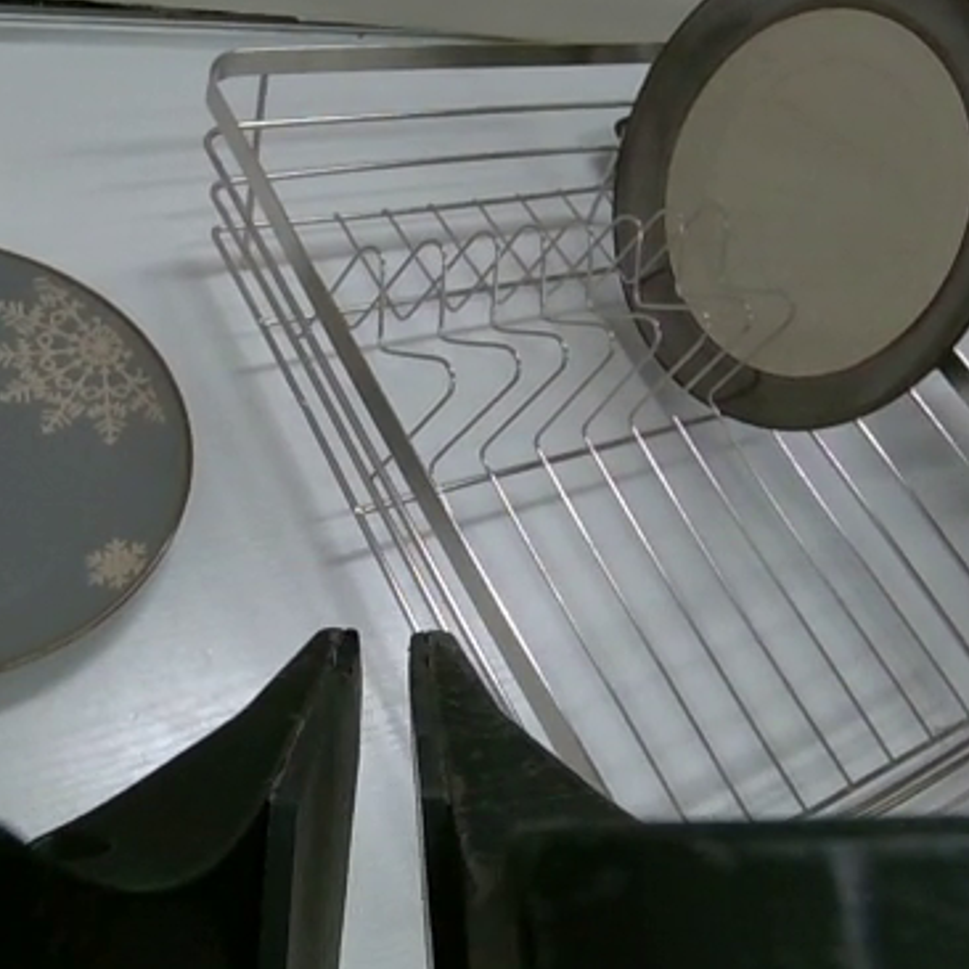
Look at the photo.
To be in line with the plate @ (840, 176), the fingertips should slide 20.1 centimetres to the right.
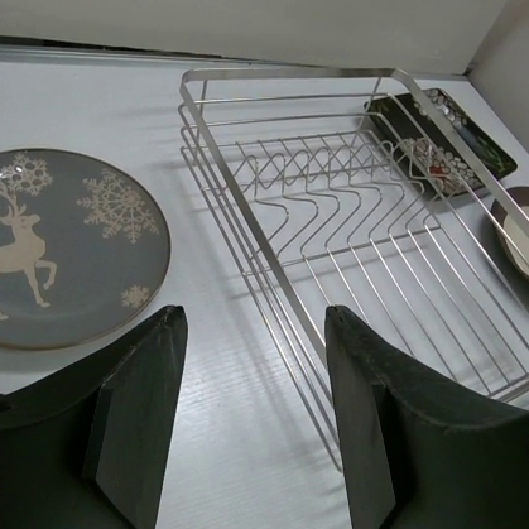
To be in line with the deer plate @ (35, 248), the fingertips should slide 20.0 centimetres to the left.
